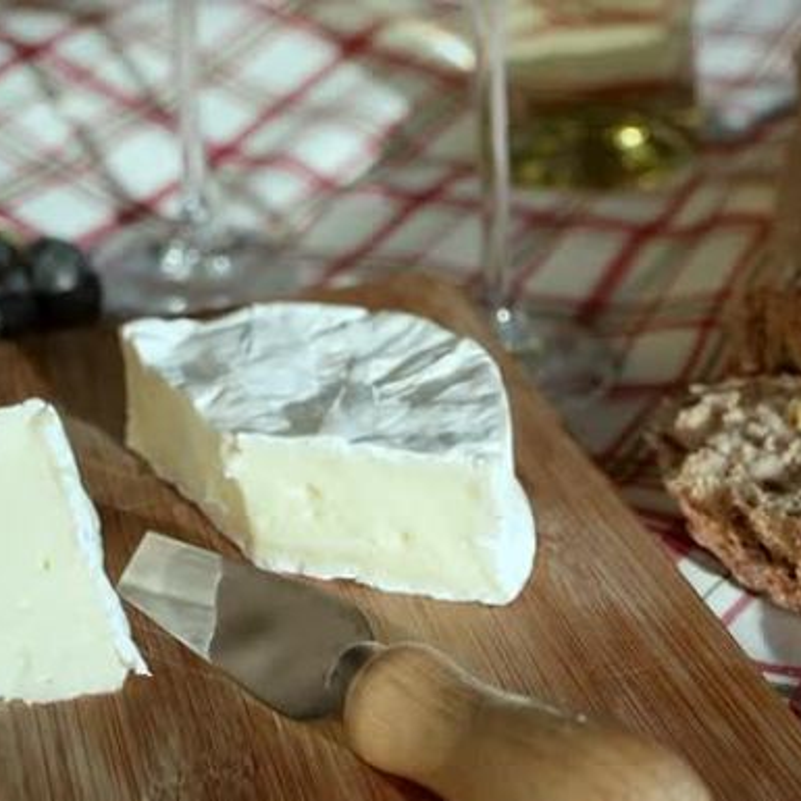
**Question:** How far away does the brie cheese wedge at (340, 446) sit from the point where this was shot?
[a] 1125 mm
[b] 5405 mm
[c] 2466 mm
[d] 513 mm
**Answer:** d

**Question:** distance between the metal knife blade at (248, 623) and the brie cheese wedge at (340, 446)?
[a] 313 mm
[b] 76 mm
[c] 37 mm
[d] 154 mm
**Answer:** c

**Question:** Report the depth value at the spot at pixel (754, 105).
[a] 456 mm
[b] 771 mm
**Answer:** b

**Question:** Based on this photo, what's the distance between the spot at pixel (277, 589) and the spot at pixel (754, 105)?
[a] 639 mm
[b] 142 mm
[c] 301 mm
**Answer:** c

**Question:** Estimate the distance from the camera to the metal knife blade at (248, 623).
[a] 332 mm
[b] 510 mm
[c] 783 mm
**Answer:** b

**Question:** If I'm looking through this camera, how far away is the spot at pixel (277, 589)?
[a] 1066 mm
[b] 516 mm
**Answer:** b

**Question:** Find out if the spot at pixel (71, 652) is farther than 1200 mm from the camera
[a] Yes
[b] No
**Answer:** b

